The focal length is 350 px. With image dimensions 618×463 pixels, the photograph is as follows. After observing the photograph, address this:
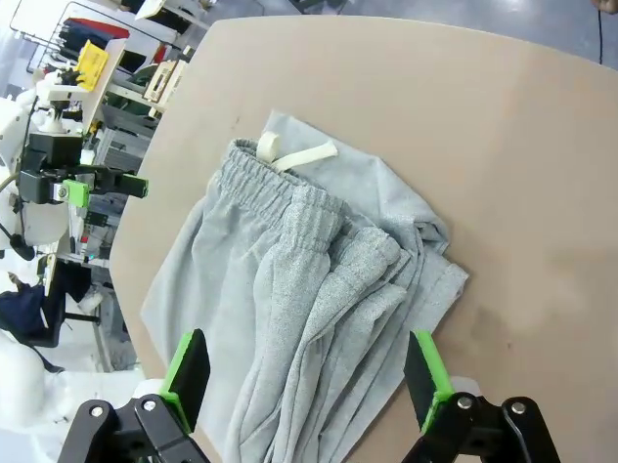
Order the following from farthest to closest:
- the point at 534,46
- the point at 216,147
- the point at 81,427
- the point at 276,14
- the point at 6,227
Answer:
1. the point at 276,14
2. the point at 216,147
3. the point at 6,227
4. the point at 534,46
5. the point at 81,427

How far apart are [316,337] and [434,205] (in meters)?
0.13

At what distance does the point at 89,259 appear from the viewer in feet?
7.62

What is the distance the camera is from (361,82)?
32.6 centimetres

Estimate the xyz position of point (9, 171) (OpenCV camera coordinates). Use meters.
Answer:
(-0.367, -0.076, 0.320)

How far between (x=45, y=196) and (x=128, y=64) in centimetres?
394.5

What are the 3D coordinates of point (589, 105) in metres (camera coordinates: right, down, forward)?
(0.192, -0.088, 0.178)

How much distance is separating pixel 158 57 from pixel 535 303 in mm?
4299

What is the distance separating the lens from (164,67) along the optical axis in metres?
1.85

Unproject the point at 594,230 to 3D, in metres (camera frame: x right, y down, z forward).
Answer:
(0.175, -0.002, 0.168)

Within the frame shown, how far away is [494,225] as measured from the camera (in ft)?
0.71

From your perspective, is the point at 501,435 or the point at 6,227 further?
the point at 6,227

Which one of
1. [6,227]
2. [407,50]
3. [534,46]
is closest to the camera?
[534,46]

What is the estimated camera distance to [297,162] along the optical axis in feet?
1.14

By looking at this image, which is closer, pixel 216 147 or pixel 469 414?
pixel 469 414

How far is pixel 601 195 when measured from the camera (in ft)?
0.55

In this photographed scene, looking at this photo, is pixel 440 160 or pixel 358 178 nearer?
pixel 440 160

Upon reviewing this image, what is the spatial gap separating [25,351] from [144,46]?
3.86 m

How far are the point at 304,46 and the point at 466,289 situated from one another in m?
0.34

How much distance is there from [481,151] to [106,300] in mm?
3217

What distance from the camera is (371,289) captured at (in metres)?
0.23

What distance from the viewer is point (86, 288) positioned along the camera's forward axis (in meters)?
2.44

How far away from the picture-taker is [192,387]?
106mm
